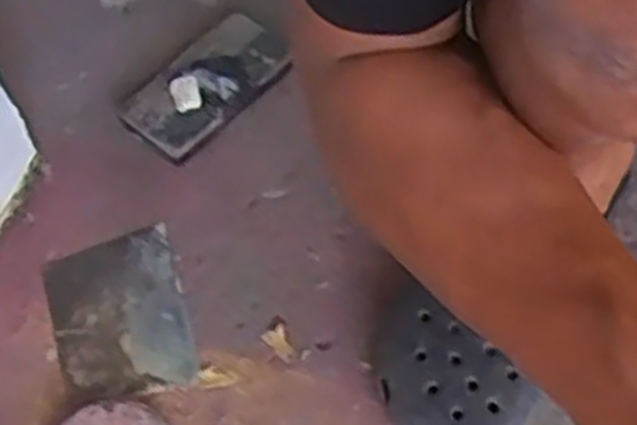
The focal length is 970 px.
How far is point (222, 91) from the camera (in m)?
0.702
